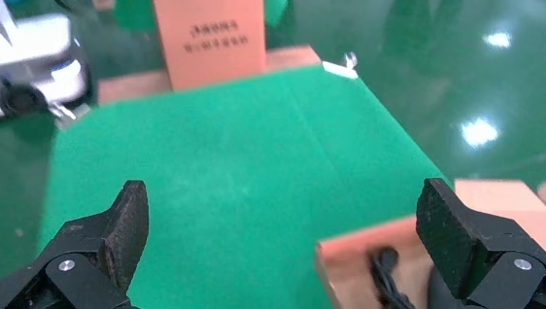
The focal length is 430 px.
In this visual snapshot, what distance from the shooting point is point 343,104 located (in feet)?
2.630

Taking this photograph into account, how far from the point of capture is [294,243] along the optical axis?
559mm

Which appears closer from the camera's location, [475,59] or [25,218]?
[25,218]

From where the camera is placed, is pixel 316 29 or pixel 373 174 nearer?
pixel 373 174

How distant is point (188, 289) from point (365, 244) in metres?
0.222

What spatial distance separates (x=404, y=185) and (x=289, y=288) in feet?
0.810

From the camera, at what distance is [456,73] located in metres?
2.121

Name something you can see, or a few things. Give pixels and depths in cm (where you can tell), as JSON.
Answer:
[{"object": "box", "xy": [349, 279], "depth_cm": 50.5}, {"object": "power cord", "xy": [398, 303]}, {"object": "tall carton", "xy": [205, 7], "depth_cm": 158.2}]

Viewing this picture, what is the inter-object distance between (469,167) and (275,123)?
1.118m

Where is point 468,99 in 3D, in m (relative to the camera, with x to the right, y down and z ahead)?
(0.878, -0.245, 1.942)

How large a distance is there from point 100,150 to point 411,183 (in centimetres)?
51.4

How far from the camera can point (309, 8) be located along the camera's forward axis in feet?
9.287

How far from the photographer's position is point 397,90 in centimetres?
202.7

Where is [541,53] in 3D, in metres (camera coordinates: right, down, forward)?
(1.376, -0.514, 2.230)

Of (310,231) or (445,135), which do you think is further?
(445,135)

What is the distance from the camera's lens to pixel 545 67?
2132 millimetres

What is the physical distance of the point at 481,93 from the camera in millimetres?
1974

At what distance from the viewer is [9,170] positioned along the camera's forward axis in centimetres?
182.5
